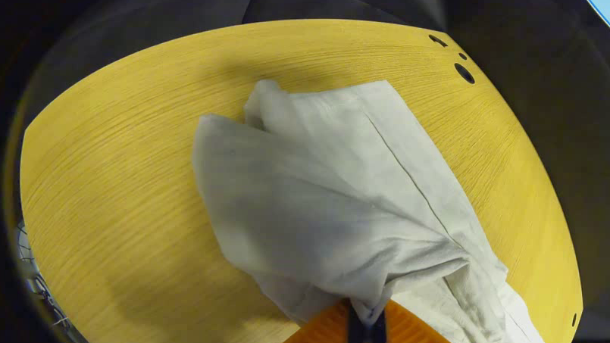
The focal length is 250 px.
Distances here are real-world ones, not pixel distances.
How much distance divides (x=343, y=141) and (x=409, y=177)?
61mm

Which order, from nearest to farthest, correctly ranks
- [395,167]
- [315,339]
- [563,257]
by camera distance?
[315,339], [395,167], [563,257]

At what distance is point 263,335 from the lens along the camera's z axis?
4.29 inches

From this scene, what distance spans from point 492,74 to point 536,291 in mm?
453

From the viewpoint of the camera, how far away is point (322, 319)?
95 mm

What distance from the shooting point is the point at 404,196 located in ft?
0.544

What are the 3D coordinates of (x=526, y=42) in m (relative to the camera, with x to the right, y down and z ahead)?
(0.349, -0.282, 0.227)

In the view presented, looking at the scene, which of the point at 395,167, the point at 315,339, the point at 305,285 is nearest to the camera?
the point at 315,339

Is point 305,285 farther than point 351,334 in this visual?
Yes

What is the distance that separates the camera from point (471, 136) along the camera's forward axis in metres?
0.236

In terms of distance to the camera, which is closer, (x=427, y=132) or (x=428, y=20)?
(x=427, y=132)

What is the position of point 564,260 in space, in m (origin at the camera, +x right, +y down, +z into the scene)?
(0.515, 0.200, 0.242)

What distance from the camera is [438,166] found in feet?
0.619

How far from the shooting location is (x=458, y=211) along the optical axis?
0.568 ft

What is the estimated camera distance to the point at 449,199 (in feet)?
0.577

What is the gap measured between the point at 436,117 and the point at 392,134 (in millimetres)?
80

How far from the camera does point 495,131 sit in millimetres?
271

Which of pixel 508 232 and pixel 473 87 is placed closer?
pixel 508 232

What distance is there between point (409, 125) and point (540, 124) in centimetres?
36.4

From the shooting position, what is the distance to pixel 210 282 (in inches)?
4.56

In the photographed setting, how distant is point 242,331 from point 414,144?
204 mm

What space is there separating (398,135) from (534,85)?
14.31 inches

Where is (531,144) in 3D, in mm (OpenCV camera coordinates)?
(449, -79, 331)
